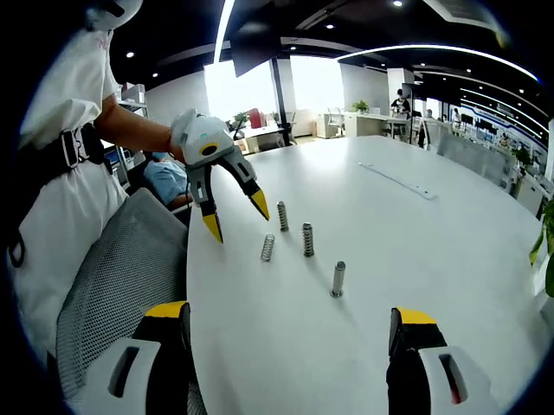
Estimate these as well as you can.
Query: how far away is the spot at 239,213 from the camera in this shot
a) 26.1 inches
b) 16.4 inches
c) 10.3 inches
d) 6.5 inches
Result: b) 16.4 inches
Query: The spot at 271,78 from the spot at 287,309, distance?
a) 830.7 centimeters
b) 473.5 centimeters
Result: b) 473.5 centimeters
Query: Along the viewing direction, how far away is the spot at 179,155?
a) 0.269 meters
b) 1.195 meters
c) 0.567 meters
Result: a) 0.269 meters
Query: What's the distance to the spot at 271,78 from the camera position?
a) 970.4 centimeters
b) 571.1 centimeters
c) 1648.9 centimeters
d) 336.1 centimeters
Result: d) 336.1 centimeters
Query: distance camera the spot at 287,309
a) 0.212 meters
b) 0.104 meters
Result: a) 0.212 meters
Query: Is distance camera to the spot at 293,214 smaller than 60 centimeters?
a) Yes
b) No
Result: a) Yes
